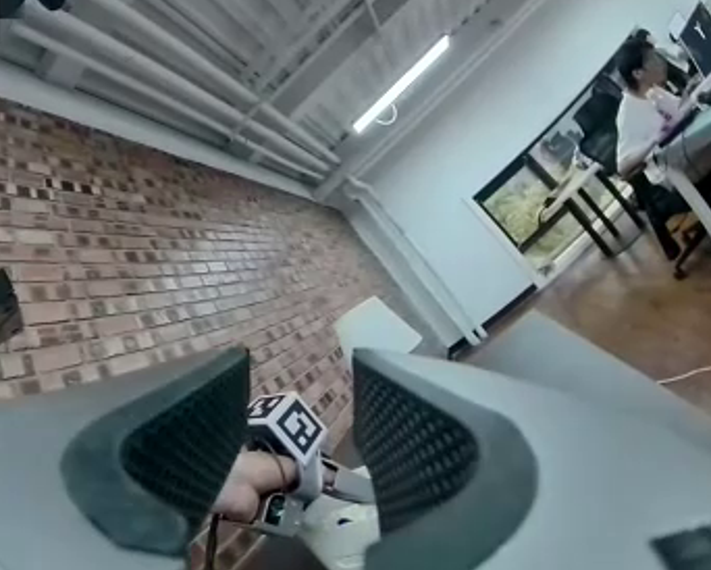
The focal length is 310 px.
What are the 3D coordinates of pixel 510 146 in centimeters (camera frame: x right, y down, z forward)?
(187.8, -150.8, 335.3)

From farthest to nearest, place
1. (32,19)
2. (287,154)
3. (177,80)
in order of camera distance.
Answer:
(287,154) → (177,80) → (32,19)

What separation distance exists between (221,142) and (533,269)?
11.741 feet

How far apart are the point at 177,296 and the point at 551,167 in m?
4.071

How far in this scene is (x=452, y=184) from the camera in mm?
3625

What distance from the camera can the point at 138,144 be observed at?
1217 millimetres

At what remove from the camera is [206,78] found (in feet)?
4.622

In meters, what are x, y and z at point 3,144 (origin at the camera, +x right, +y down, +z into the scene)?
(-1.109, -0.369, 0.545)

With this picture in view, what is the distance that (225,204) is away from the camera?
5.463 ft

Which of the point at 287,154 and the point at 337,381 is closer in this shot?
the point at 337,381

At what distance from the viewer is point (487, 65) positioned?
10.446 ft

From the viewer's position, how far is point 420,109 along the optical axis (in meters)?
3.125

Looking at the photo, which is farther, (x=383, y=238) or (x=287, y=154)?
(x=383, y=238)

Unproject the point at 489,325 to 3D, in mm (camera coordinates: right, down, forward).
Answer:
(1558, 507, 3734)

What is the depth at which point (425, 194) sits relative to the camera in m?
3.728

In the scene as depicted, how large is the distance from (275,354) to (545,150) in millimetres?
3808

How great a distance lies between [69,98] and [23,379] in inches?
50.44

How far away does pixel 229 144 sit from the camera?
7.251 feet

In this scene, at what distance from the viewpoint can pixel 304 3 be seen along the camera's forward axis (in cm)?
162.1

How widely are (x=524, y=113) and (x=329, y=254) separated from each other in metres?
2.873

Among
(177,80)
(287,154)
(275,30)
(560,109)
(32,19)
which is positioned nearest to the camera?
(32,19)

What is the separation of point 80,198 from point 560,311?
363.6 cm

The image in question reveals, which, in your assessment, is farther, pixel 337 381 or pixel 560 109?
pixel 560 109
